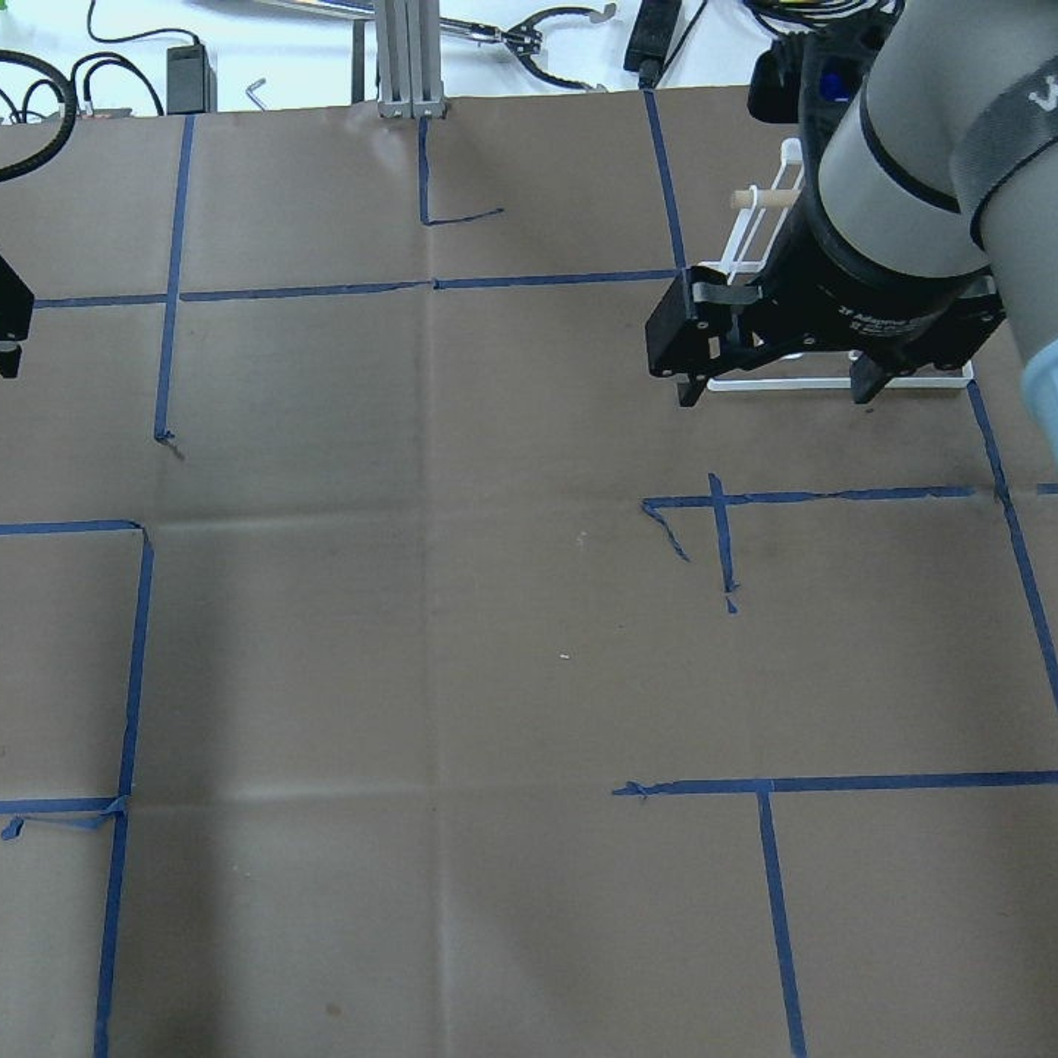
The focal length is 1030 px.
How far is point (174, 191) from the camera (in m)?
1.045
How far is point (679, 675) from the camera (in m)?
0.813
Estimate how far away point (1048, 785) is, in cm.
76.8
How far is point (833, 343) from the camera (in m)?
0.426
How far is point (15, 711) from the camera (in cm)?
83.1
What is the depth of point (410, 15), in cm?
95.4
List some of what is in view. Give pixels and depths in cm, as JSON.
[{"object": "aluminium frame post", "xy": [412, 85], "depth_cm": 103.2}, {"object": "black power adapter", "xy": [191, 83], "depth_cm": 120.3}]
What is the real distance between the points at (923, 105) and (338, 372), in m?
0.672
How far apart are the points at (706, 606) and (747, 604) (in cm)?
3.4
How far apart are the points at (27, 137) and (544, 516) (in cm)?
69.6
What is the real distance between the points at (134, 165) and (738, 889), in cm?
88.8
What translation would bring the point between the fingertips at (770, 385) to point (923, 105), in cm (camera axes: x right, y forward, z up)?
-3.8, -23.8, 5.2
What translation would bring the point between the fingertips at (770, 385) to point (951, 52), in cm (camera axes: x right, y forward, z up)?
-4.1, -25.9, 5.8
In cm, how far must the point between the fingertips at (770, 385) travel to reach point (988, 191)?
27.2
